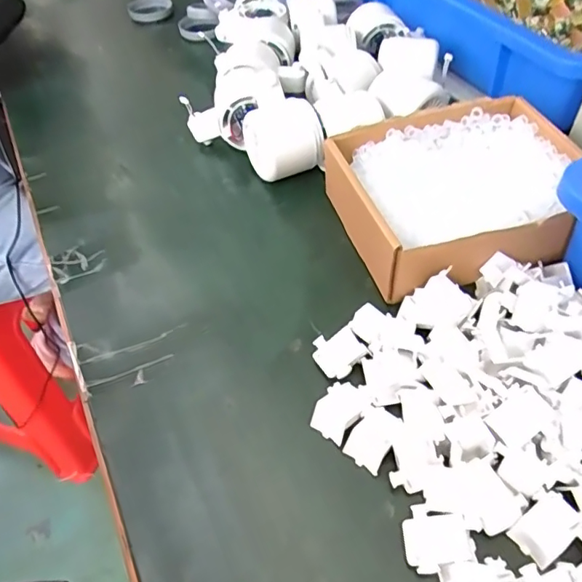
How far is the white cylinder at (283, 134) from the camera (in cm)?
43.9
